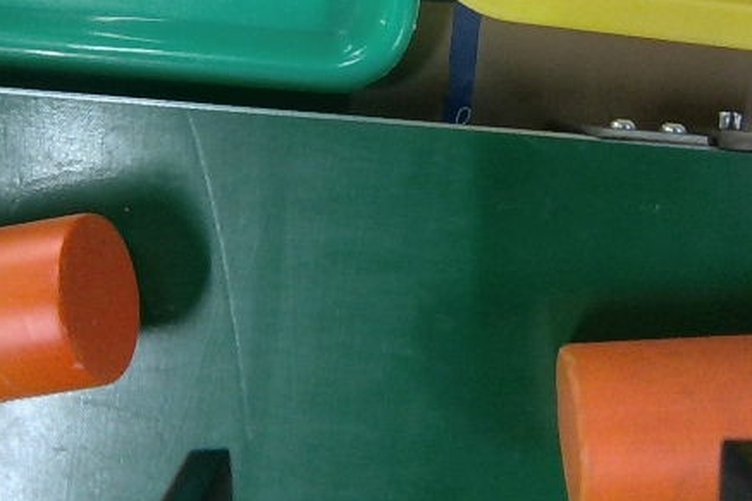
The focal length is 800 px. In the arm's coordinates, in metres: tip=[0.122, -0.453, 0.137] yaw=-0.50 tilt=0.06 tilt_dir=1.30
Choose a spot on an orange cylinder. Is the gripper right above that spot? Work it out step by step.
Orange cylinder: pixel (19, 310)
Where the gripper would land: (456, 361)
Error right in the picture ≈ -0.105 m
Error up in the picture ≈ 0.026 m
Picture right, in the arm's axes = (cos(yaw), sin(yaw)) = (cos(-0.50), sin(-0.50)) = (0.878, -0.479)
Picture up, in the arm's axes = (-sin(yaw), cos(yaw)) = (0.479, 0.878)
Move = error right × picture right + error up × picture up = -0.105 × (0.878, -0.479) + 0.026 × (0.479, 0.878) = (-0.080, 0.073) m
New position = tip + move = (0.122, -0.453) + (-0.080, 0.073) = (0.042, -0.380) m
Length of the move = √((-0.080)² + 0.073²) = 0.108 m
Lined up (within 0.02 m)? 0.108 ≥ 0.02, so no
